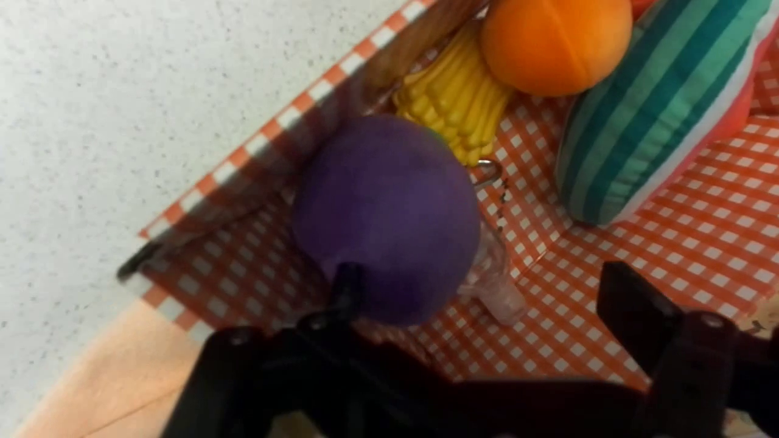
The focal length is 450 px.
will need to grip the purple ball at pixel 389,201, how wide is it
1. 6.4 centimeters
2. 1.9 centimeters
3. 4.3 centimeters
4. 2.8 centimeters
1

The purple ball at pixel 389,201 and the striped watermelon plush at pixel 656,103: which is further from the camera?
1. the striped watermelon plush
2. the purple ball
1

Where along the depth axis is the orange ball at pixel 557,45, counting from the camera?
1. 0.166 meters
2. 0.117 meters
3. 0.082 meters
1

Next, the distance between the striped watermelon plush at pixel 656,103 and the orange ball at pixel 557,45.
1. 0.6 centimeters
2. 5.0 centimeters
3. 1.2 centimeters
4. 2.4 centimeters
2

